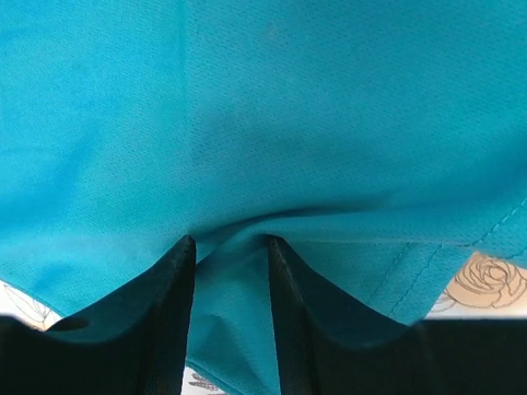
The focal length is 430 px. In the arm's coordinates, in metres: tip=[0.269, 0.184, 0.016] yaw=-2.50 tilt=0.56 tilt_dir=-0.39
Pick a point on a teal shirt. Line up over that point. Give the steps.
Teal shirt: pixel (358, 91)
Going straight down, the gripper lands at: (234, 241)
Offset right in the image ≈ 0.037 m
Offset up in the image ≈ 0.055 m
Image right, in the arm's axes = (cos(yaw), sin(yaw)) = (cos(-2.50), sin(-2.50)) = (-0.801, -0.598)
Image up, in the arm's axes = (-sin(yaw), cos(yaw)) = (0.598, -0.801)
Move = offset right · image right + offset up · image up = 0.037 · (-0.801, -0.598) + 0.055 · (0.598, -0.801) = (0.003, -0.066) m
Target = tip + move = (0.269, 0.184) + (0.003, -0.066) = (0.272, 0.118) m
Length of the move = √(0.003² + (-0.066)²) = 0.066 m
Lined up before the move (within 0.02 m)? 0.066 ≥ 0.02, so no
